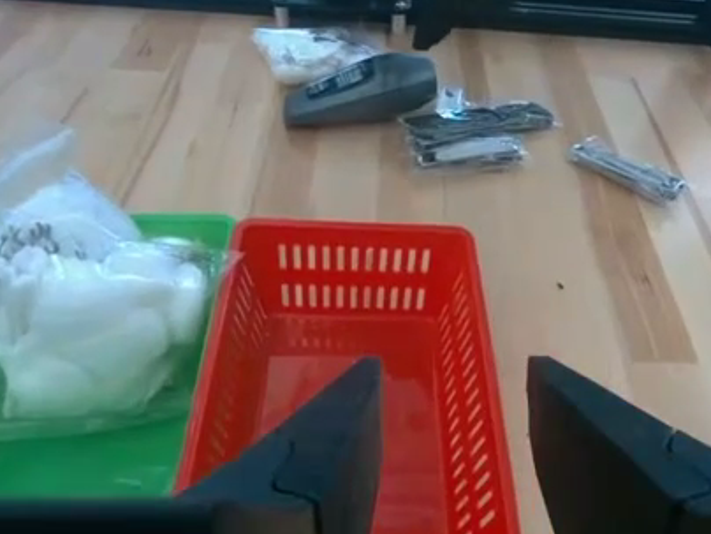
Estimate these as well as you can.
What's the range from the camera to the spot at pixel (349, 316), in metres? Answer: around 0.307 metres
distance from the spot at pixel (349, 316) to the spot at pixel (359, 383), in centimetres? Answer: around 21.7 centimetres
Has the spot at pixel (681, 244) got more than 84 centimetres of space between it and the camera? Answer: no
